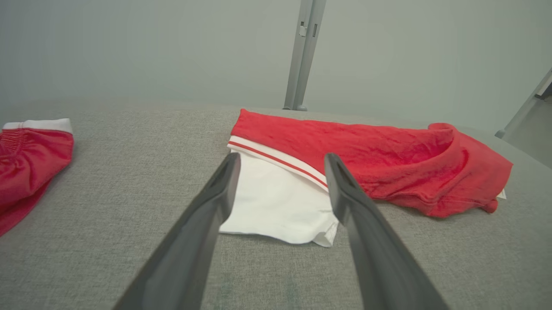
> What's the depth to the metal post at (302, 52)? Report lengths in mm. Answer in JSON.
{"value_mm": 653}
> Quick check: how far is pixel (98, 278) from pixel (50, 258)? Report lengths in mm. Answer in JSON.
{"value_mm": 45}
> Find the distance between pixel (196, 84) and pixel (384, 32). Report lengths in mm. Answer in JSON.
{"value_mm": 609}
